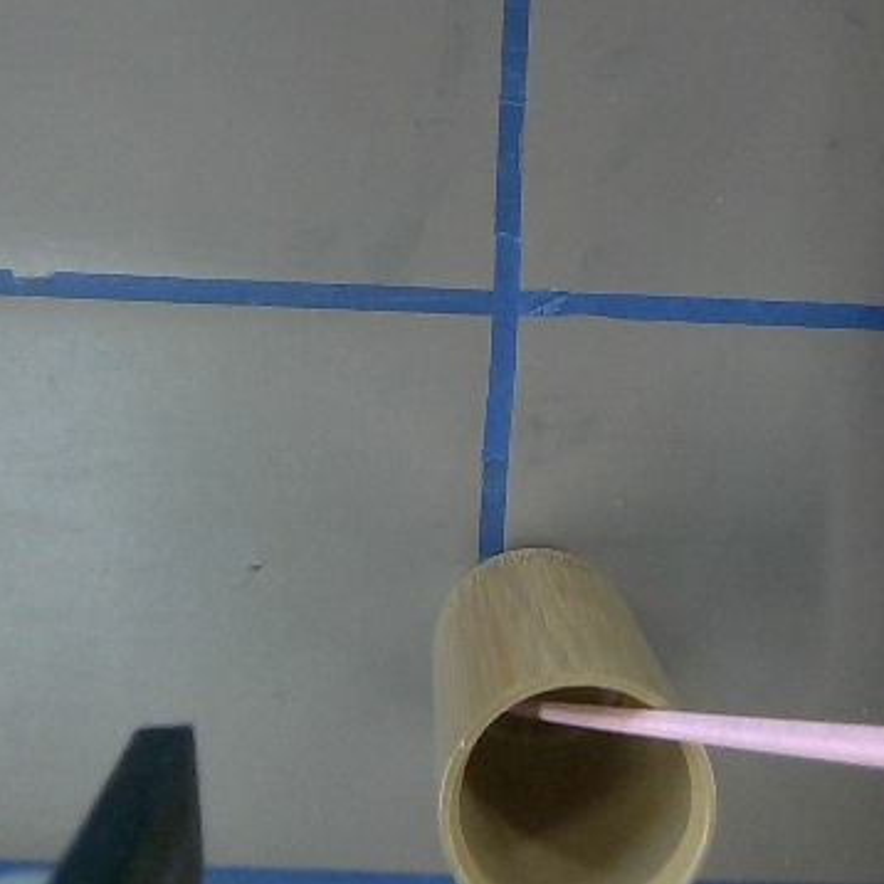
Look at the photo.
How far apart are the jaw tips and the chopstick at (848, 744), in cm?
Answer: 13.1 cm
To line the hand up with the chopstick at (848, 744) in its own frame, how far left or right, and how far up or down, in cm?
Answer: right: 7.7 cm, then down: 4.5 cm
